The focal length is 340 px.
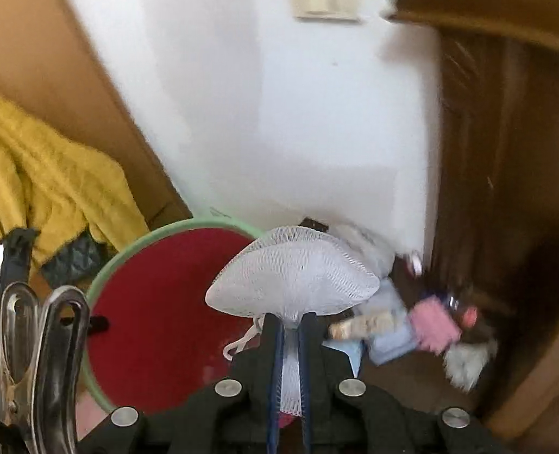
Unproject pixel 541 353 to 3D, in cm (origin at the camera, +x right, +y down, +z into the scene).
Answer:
(26.7, 12.8, 24.4)

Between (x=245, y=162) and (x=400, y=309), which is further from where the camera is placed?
(x=245, y=162)

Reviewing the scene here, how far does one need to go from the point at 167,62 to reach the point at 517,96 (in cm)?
60.3

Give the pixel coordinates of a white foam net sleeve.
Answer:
(293, 279)

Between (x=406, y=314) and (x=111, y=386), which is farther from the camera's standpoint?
(x=406, y=314)

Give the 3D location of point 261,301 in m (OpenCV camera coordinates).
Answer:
(-0.007, 0.030, 0.131)

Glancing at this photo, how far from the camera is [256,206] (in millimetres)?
820

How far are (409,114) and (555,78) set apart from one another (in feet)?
0.623

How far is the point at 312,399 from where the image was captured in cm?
7.7

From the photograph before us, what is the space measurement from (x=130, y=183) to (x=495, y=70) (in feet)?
3.409

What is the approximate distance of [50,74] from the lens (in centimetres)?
67.1

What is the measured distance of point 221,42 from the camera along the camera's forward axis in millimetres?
453

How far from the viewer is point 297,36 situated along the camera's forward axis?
366 millimetres

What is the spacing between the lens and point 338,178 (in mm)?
534

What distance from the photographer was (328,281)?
12.8cm

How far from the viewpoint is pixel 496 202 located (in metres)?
0.305

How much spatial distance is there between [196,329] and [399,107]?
0.393m

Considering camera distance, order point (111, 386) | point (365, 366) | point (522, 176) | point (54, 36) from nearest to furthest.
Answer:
1. point (522, 176)
2. point (111, 386)
3. point (365, 366)
4. point (54, 36)
